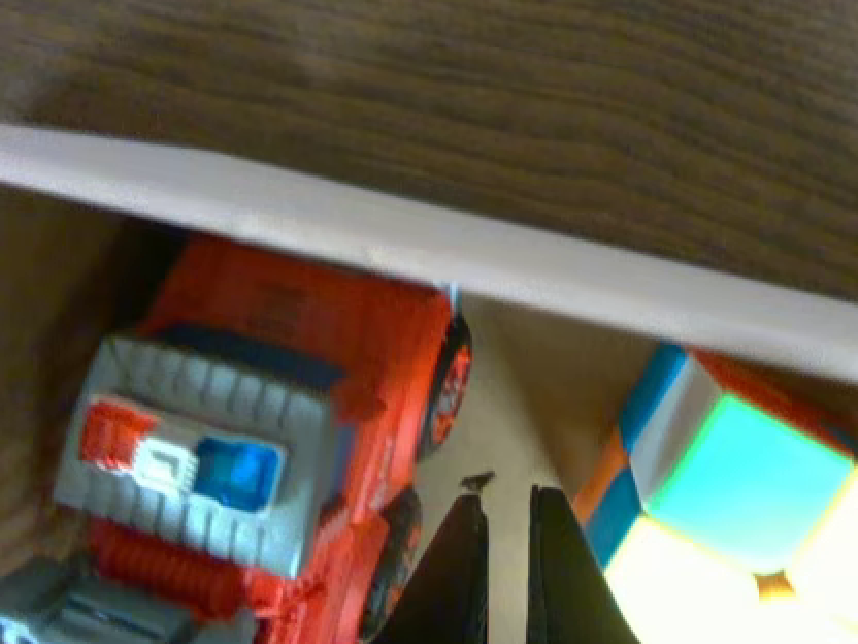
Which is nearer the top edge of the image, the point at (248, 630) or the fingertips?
the fingertips

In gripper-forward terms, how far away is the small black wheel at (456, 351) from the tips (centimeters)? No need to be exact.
5 centimeters

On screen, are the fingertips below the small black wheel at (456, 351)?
yes

